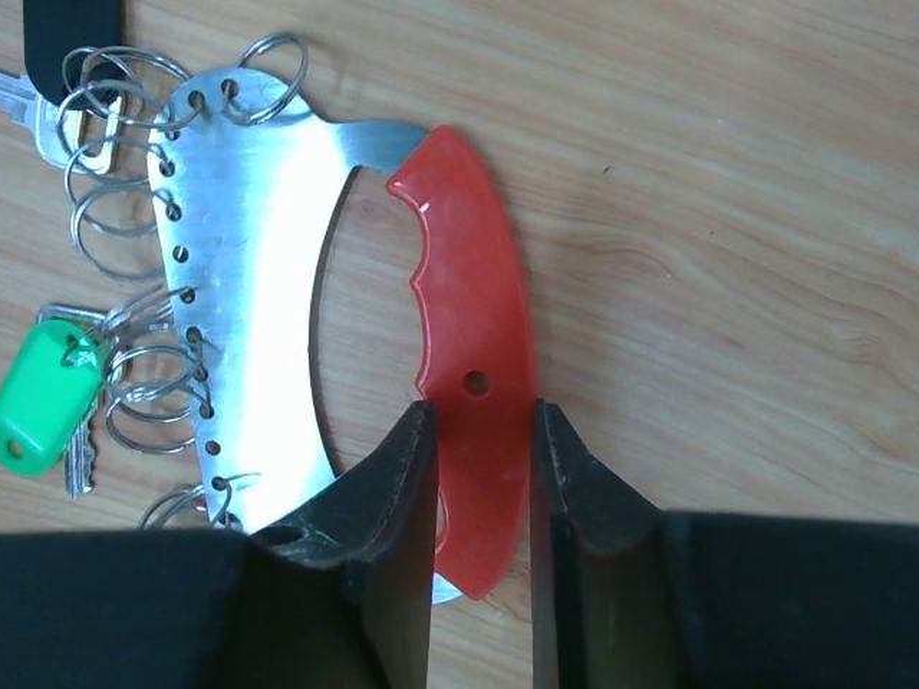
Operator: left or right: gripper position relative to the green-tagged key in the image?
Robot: Right.
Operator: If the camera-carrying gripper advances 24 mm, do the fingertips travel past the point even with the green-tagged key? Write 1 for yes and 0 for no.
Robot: 1
